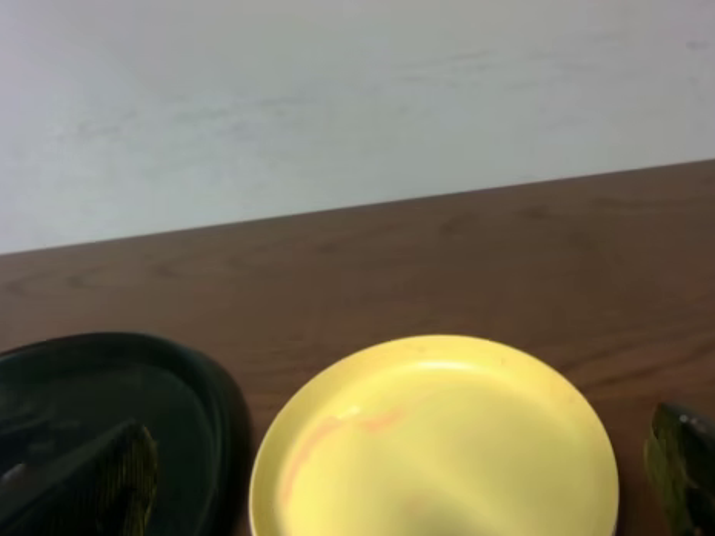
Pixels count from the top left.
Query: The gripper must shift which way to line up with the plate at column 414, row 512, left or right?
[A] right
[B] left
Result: A
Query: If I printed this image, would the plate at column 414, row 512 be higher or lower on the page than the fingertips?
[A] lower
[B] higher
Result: A
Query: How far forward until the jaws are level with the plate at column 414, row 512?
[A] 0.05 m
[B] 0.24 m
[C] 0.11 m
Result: C
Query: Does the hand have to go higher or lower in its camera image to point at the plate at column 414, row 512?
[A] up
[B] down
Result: B
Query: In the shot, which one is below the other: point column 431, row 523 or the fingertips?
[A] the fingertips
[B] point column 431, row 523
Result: B
